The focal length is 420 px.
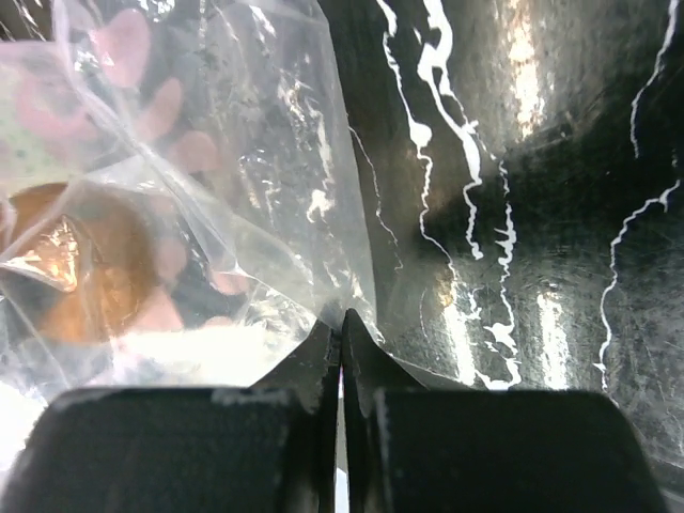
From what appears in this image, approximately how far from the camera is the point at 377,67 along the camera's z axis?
0.366ft

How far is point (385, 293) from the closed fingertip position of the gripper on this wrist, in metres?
0.026

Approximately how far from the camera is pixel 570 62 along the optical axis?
82 mm

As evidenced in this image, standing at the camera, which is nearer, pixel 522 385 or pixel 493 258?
pixel 493 258

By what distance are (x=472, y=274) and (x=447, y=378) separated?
2.41 inches

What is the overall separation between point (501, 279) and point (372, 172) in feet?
0.170

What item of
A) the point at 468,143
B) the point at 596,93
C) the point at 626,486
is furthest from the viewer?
the point at 468,143

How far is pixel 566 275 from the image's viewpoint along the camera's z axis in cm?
10.8

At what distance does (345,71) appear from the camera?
0.391 feet

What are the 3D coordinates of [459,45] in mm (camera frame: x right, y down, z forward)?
(26, -49, 94)

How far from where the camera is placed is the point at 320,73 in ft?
0.413

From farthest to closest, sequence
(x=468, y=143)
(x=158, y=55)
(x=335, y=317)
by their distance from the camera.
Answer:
(x=158, y=55) → (x=335, y=317) → (x=468, y=143)

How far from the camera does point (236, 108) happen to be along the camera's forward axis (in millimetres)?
158

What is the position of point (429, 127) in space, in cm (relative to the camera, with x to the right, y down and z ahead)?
(2.2, -3.6, 11.1)

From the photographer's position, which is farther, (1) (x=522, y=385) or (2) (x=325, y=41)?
(1) (x=522, y=385)

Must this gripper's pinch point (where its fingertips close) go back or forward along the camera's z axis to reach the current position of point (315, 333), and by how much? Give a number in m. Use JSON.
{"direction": "back", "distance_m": 0.036}

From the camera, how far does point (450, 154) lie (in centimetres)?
11.2

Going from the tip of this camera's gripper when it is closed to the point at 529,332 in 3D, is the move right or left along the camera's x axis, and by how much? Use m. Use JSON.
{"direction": "right", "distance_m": 0.058}

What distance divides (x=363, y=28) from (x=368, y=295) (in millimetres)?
101

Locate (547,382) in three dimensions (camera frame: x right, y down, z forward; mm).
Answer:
(65, 39, 134)

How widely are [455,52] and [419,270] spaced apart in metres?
0.072

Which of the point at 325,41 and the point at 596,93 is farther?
the point at 325,41

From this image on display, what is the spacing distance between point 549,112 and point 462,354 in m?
0.094

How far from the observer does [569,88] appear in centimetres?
8.4

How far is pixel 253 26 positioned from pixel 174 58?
0.177 ft

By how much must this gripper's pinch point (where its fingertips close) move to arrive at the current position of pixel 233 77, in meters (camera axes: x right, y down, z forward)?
(-0.039, -0.086, 0.001)

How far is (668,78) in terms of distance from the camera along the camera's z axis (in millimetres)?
73
